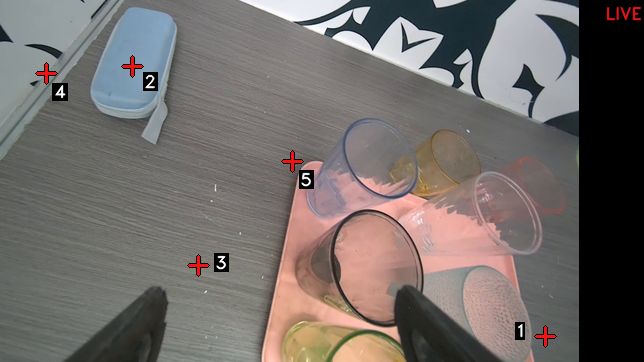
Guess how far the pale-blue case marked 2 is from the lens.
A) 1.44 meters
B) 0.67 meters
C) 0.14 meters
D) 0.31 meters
D) 0.31 meters
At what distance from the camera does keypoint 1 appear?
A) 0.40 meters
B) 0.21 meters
A) 0.40 meters
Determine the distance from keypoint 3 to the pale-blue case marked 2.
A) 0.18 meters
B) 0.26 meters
B) 0.26 meters
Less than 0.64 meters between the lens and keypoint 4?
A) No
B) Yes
B) Yes
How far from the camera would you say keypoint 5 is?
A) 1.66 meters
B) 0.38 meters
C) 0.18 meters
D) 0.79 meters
B) 0.38 meters
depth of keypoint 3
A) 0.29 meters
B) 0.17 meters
A) 0.29 meters
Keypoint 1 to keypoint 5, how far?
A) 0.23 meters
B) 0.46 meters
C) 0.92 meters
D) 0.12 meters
B) 0.46 meters
